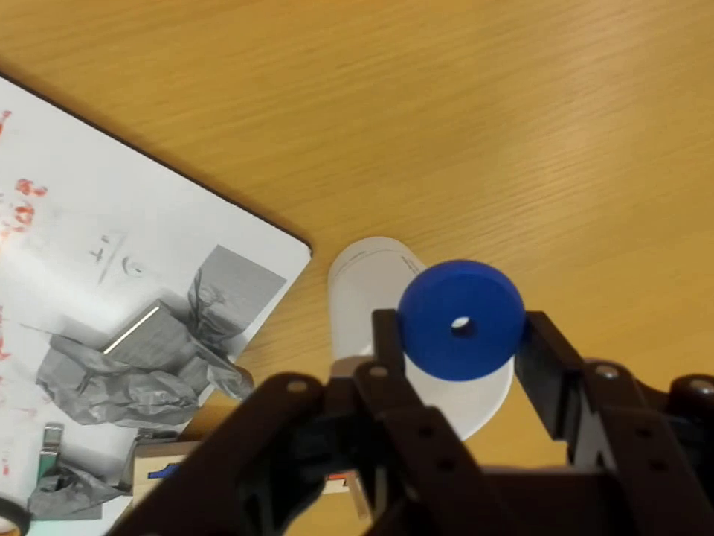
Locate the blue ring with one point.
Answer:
(462,353)

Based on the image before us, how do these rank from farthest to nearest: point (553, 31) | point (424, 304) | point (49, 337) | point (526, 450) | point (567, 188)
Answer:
point (526, 450)
point (567, 188)
point (49, 337)
point (553, 31)
point (424, 304)

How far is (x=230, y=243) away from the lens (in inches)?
12.18

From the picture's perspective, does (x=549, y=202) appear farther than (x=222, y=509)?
Yes

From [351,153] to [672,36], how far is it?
192 millimetres

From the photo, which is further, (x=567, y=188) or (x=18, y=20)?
(x=567, y=188)

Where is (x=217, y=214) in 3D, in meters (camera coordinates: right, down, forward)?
(-0.076, -0.030, 0.300)

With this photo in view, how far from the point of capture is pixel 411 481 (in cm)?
8.5

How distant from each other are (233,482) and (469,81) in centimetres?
26.0

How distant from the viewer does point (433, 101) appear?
0.298 m

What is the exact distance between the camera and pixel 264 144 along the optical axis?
0.956 feet

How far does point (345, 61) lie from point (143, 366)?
0.208 m

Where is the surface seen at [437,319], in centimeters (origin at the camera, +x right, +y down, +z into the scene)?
(2.4, 1.5, 15.9)

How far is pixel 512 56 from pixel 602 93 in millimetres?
64

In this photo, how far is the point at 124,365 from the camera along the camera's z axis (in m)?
0.321

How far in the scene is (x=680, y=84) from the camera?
32.2 centimetres

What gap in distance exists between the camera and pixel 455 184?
32.5 cm

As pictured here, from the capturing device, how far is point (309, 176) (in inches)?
12.02
